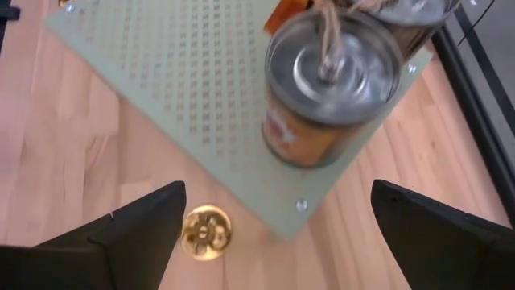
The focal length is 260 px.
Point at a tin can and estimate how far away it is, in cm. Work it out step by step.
Position in the image: (319, 109)
Edges: (268, 86), (394, 93)
Size in pixels = √((394 − 268)² + (93 − 86)²) = 126 px
Real size ≈ 7.0 cm
Depth = focal length × real size ÷ size in pixels = 260 × 7.0 ÷ 126 = 14.4 cm
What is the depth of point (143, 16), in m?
0.27
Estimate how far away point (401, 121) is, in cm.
39.8
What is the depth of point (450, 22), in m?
1.53
